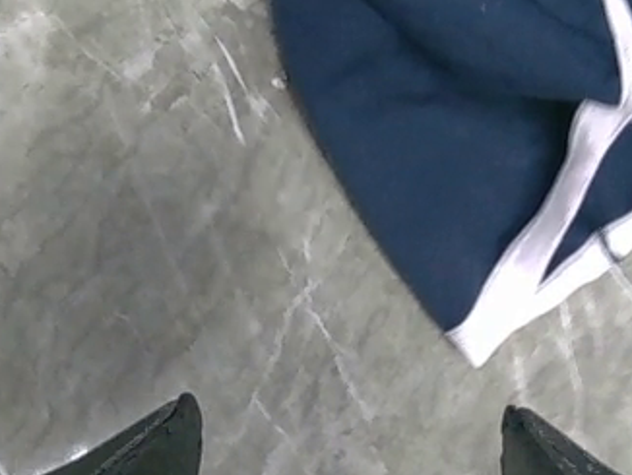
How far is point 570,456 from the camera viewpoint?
10.7cm

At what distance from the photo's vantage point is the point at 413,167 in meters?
0.260

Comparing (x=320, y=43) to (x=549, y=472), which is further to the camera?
(x=320, y=43)

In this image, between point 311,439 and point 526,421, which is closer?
point 526,421

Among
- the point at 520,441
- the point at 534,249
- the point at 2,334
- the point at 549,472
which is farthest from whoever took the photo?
the point at 534,249

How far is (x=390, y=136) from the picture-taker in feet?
0.841

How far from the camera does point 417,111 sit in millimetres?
256

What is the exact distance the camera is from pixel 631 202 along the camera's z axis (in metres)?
0.311

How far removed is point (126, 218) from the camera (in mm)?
225

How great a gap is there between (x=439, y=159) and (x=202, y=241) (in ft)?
0.284

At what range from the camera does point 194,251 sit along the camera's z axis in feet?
0.765

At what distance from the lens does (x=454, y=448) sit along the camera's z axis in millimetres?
274

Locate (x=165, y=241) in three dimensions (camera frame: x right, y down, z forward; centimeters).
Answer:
(-4.4, 0.2, 23.0)

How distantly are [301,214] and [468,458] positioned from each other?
11.3 centimetres

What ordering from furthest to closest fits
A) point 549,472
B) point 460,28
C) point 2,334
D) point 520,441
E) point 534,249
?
point 534,249 → point 460,28 → point 2,334 → point 520,441 → point 549,472

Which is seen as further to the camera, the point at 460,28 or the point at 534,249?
the point at 534,249

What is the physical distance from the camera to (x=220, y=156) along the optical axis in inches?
9.36

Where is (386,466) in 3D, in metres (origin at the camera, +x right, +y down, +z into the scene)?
(0.025, 0.081, 0.261)

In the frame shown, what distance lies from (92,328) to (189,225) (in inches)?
1.62

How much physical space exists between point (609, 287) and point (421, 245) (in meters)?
0.103

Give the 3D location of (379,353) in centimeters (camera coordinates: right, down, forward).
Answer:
(2.2, 4.0, 26.1)

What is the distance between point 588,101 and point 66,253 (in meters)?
0.161

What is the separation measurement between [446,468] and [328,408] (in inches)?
2.23
